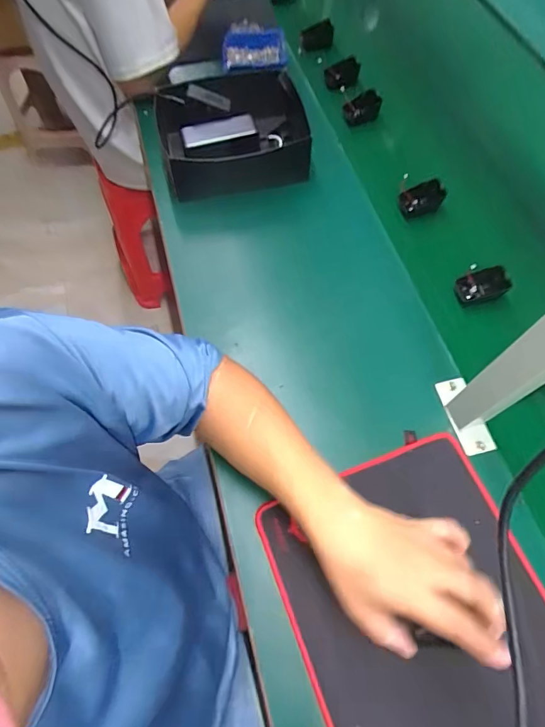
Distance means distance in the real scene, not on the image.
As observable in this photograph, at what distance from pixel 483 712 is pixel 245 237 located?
2.256 feet

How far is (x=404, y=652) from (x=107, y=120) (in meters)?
0.862

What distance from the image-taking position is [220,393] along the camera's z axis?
437 millimetres

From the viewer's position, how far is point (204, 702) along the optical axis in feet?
1.391

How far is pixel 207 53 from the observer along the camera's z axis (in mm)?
748

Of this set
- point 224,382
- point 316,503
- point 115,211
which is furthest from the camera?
point 115,211

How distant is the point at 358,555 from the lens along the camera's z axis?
368 millimetres

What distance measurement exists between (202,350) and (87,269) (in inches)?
43.82

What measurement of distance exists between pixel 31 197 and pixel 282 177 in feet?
3.503

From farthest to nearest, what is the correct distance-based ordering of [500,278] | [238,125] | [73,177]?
1. [73,177]
2. [238,125]
3. [500,278]

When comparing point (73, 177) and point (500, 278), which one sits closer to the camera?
point (500, 278)

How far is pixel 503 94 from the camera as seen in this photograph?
4.398ft

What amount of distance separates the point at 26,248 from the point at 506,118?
5.423 ft

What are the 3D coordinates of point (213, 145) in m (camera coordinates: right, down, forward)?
(-0.095, -0.351, 0.677)

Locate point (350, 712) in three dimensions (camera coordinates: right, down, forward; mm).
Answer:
(82, 367, 441)

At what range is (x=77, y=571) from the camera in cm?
27.1

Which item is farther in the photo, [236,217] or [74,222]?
[74,222]

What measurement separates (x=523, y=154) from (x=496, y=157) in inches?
3.38

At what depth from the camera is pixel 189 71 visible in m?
0.782

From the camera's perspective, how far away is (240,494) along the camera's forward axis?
521mm

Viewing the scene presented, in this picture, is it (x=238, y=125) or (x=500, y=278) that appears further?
(x=238, y=125)

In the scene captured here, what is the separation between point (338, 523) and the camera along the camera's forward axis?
0.386 m

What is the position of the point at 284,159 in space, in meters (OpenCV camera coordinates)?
(0.019, -0.318, 0.654)
